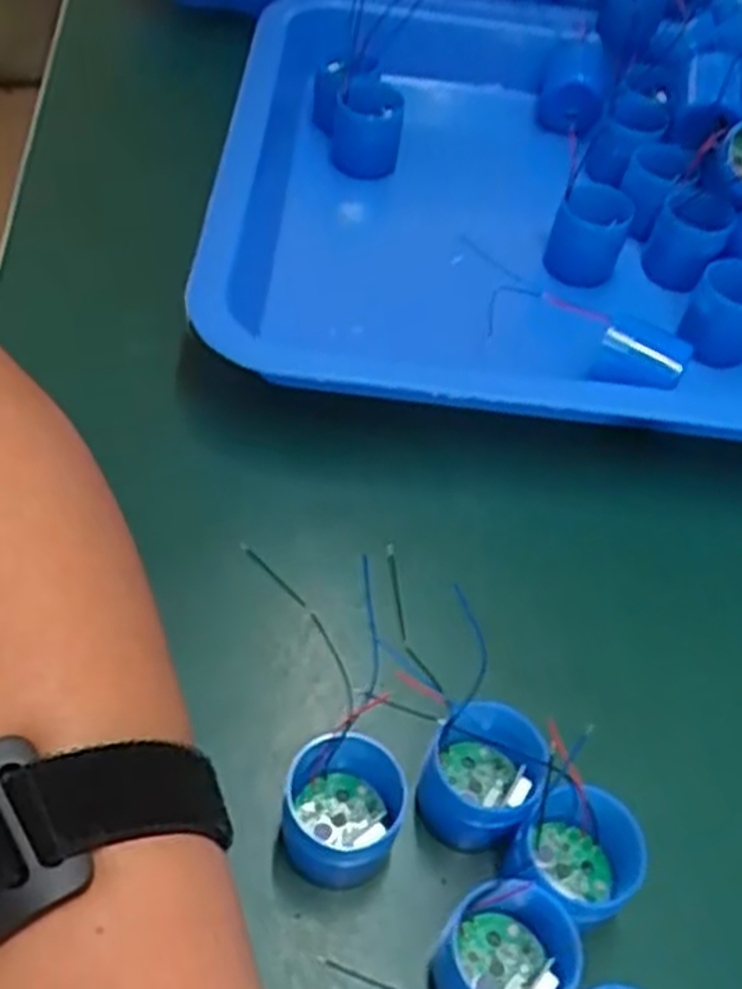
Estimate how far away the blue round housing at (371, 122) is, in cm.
43.1
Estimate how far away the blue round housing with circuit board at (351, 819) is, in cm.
24.7
